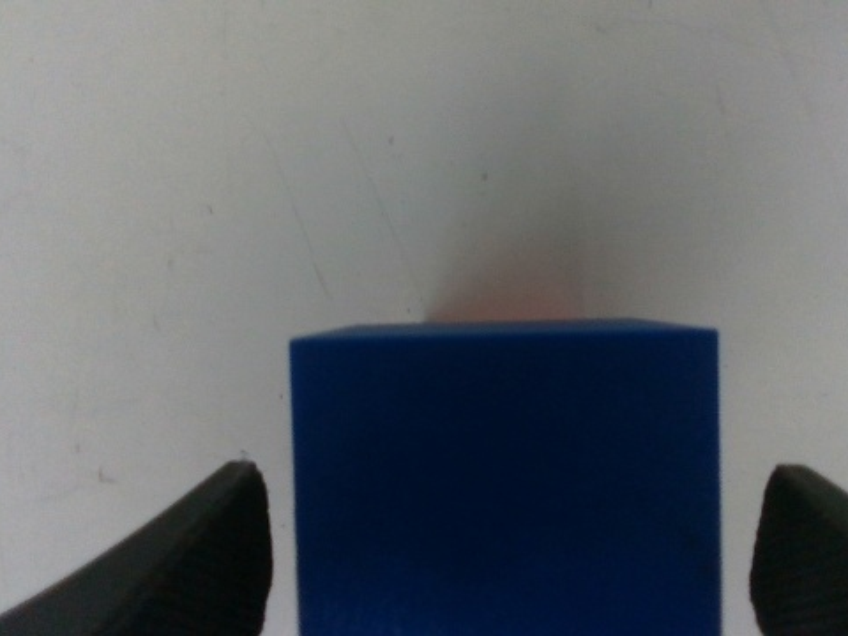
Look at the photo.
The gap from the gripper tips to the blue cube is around two centimetres.
